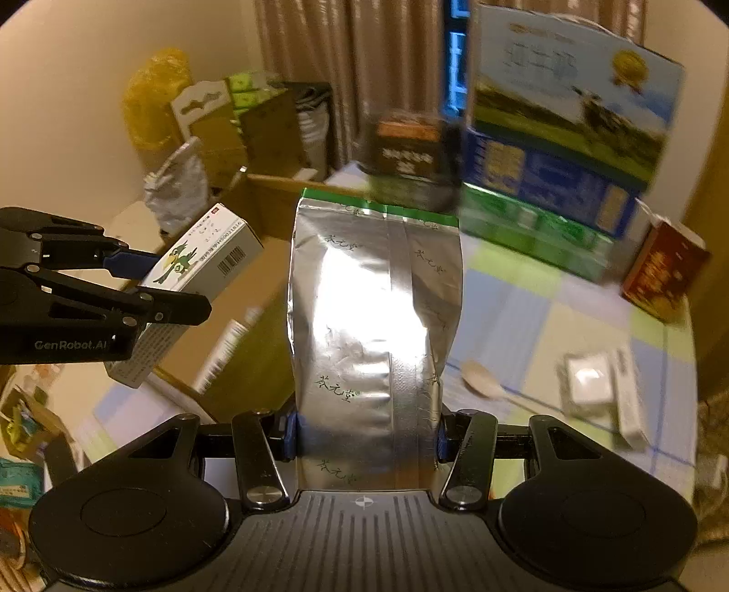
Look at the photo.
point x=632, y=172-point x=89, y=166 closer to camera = point x=632, y=172
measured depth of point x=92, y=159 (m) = 1.053
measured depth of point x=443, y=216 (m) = 0.149
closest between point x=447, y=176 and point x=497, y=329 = point x=497, y=329
